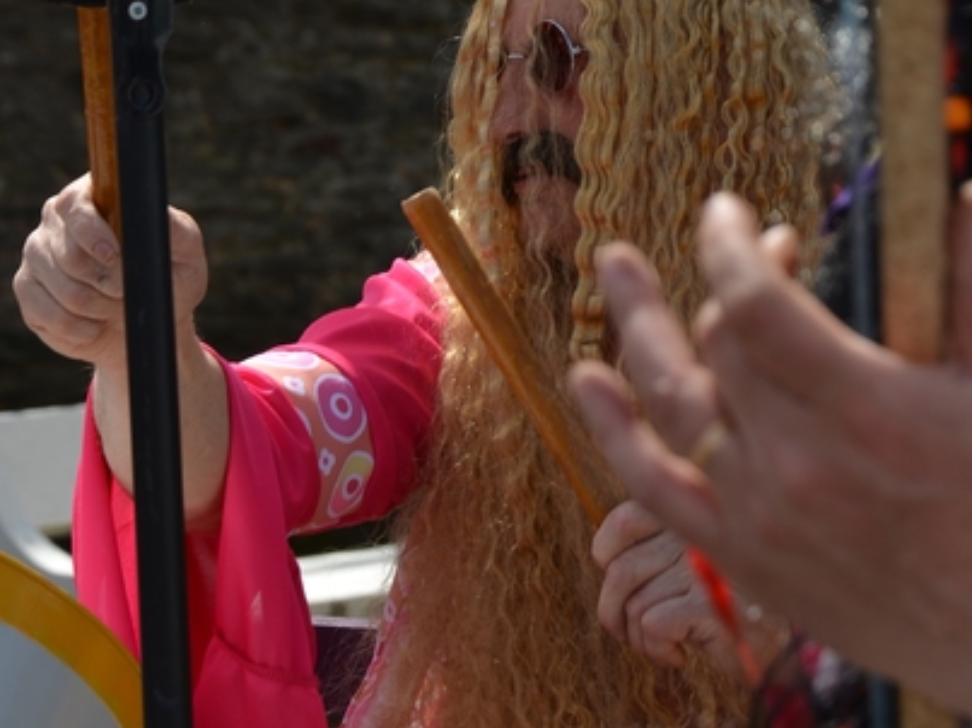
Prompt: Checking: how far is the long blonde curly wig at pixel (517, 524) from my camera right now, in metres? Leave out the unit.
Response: 2.124

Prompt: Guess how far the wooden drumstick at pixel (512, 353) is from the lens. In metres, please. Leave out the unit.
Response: 2.016

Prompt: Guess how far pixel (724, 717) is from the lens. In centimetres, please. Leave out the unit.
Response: 203.7

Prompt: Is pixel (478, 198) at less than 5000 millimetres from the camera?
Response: yes

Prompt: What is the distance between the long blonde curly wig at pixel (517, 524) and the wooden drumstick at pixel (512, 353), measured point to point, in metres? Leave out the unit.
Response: 0.164

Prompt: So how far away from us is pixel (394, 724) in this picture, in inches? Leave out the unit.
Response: 85.1

